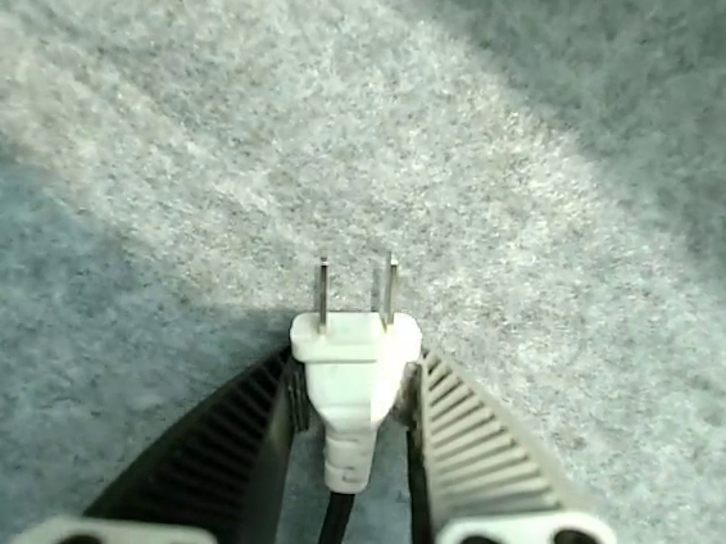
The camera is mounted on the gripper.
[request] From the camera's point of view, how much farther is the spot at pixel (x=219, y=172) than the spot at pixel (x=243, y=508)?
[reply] Approx. 30 mm.
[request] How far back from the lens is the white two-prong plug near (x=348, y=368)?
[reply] Approx. 114 mm.
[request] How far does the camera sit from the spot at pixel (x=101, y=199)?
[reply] Approx. 114 mm.
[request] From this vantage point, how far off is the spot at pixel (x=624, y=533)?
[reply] Approx. 148 mm.
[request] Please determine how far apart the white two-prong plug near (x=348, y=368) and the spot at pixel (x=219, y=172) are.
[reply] Approx. 46 mm.
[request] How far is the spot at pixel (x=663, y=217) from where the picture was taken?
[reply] Approx. 122 mm.
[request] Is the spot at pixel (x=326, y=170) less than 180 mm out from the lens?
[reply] Yes.
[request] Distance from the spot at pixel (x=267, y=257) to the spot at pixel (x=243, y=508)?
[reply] Approx. 52 mm.
